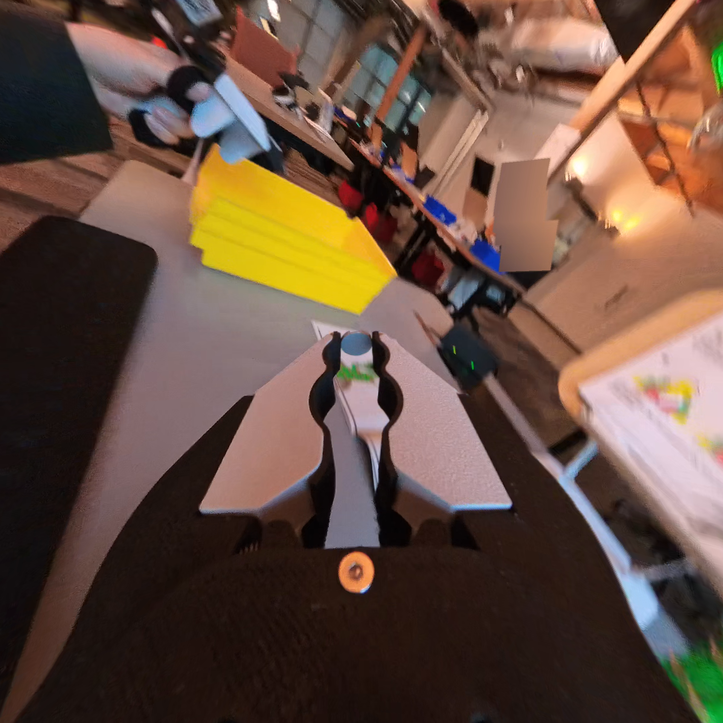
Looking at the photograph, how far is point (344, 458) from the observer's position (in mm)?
312

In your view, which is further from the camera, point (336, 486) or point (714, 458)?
point (714, 458)

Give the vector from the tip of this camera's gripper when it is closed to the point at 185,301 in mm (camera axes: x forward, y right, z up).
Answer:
(193, -200, 55)

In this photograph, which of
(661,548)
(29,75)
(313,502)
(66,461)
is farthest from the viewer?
(661,548)

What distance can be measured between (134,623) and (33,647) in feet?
0.566

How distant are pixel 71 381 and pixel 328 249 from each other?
326 millimetres

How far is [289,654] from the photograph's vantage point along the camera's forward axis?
0.042 metres

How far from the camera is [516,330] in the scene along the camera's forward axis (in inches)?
191.09

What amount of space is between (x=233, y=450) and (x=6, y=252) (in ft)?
1.093

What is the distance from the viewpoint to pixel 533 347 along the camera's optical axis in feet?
15.084

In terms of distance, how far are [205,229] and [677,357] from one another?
0.609 meters

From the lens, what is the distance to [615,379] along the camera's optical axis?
40.7 cm

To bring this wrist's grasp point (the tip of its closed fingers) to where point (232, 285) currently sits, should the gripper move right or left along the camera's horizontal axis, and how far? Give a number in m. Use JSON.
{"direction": "left", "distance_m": 0.175}

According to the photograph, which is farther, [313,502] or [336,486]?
[336,486]

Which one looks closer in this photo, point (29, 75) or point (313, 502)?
point (313, 502)

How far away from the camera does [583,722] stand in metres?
0.037

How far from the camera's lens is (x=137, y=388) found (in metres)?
0.248

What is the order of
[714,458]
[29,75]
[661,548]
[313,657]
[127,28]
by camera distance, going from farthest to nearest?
[127,28], [661,548], [714,458], [29,75], [313,657]

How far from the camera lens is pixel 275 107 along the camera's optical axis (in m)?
1.438

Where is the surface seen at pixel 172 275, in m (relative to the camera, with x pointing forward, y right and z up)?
(0.365, -0.228, 0.103)

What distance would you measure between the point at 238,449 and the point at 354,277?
1.452 feet

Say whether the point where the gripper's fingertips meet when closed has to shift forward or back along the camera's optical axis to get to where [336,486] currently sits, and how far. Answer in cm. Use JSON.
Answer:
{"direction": "forward", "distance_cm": 13.2}

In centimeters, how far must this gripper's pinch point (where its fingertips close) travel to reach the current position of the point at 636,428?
41.1

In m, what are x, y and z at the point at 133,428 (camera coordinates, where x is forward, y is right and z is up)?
(0.225, -0.170, -0.050)

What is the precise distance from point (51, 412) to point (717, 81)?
489.3cm

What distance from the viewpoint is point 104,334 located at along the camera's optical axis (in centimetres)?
24.5

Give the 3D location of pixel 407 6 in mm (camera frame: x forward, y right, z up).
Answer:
(4966, 755, 5804)
